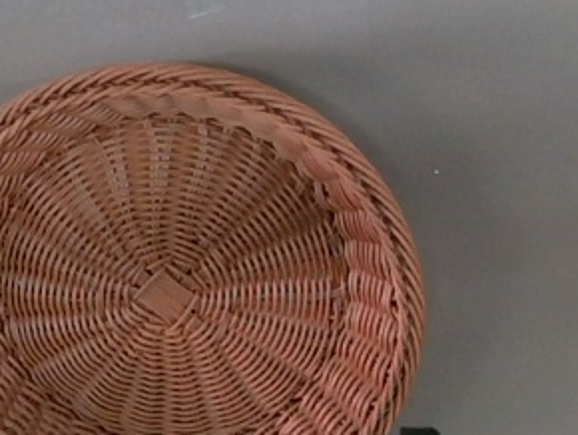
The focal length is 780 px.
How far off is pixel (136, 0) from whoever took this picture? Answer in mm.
438
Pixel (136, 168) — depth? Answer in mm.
457
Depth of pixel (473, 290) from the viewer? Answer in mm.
505
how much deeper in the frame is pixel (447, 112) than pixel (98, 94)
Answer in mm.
71
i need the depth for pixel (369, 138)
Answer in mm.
470
